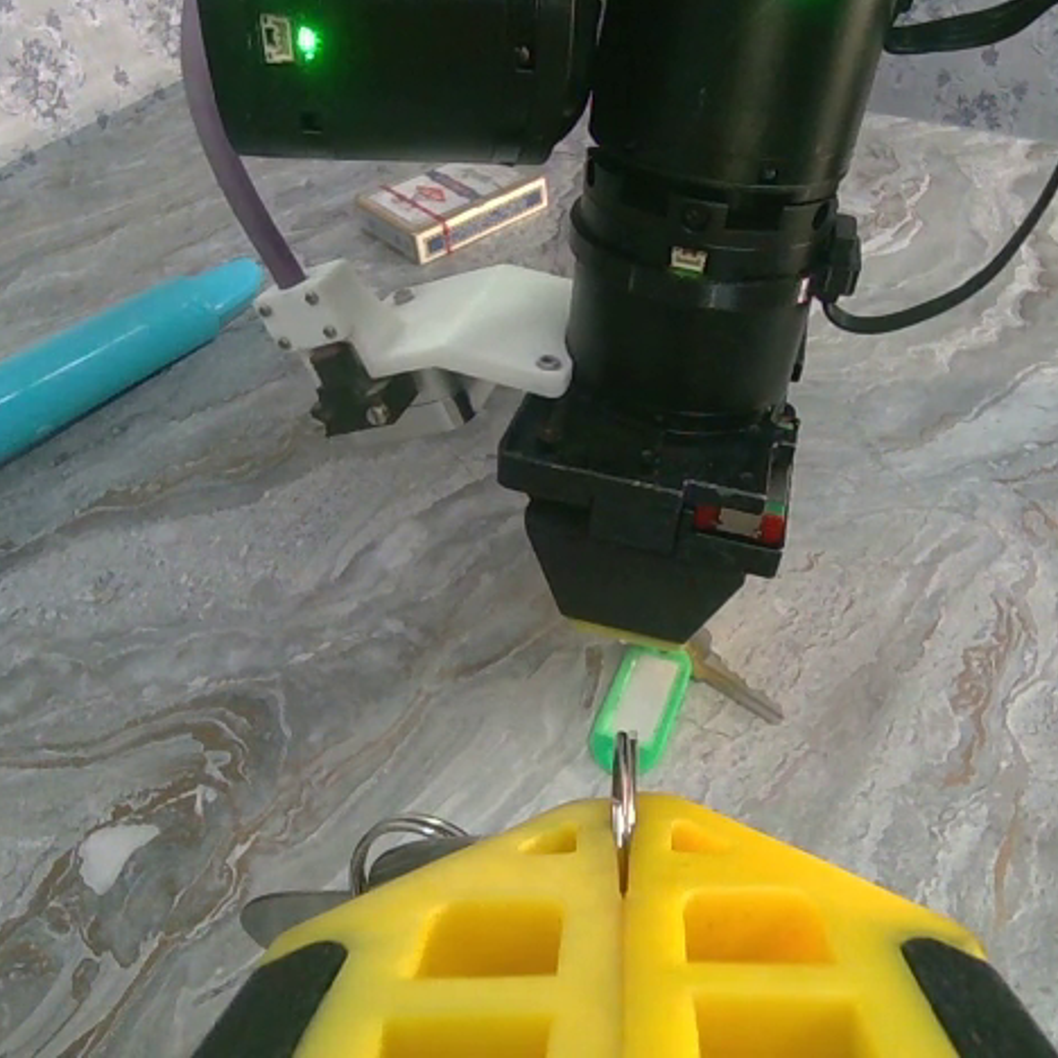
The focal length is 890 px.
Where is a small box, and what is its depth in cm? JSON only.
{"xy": [446, 209], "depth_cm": 46.7}
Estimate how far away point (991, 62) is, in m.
0.60
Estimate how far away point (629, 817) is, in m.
0.08
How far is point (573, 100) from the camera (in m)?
0.16
